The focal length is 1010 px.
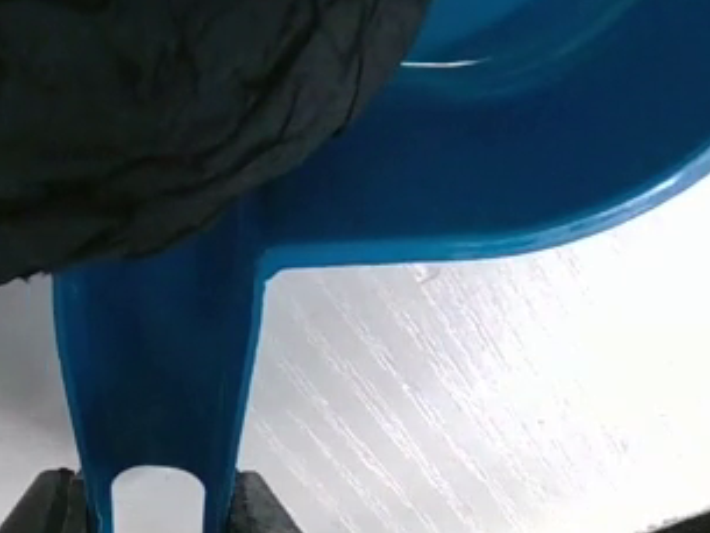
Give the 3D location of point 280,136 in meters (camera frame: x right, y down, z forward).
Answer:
(-0.007, -0.011, 0.091)

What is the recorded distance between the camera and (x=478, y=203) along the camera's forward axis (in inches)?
3.97

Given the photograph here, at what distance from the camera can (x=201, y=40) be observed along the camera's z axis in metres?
0.08

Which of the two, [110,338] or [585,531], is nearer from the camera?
[110,338]

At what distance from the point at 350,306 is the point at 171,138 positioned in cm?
6.6

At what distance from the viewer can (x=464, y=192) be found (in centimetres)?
10.2

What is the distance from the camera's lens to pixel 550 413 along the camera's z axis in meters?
0.16

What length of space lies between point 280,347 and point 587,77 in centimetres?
6.1

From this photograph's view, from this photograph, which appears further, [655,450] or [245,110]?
[655,450]

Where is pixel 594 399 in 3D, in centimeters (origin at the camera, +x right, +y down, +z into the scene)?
(3.6, 2.0, 16.1)

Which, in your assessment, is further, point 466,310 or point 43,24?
point 466,310

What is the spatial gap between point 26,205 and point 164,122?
0.047ft

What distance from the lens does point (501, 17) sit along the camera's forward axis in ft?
0.38

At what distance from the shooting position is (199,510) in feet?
0.40

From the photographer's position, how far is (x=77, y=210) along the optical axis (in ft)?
0.28

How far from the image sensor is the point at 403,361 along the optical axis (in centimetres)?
15.3

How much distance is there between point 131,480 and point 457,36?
0.06 metres

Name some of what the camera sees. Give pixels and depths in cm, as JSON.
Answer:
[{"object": "dustpan handle", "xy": [157, 364], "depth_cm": 10.9}]
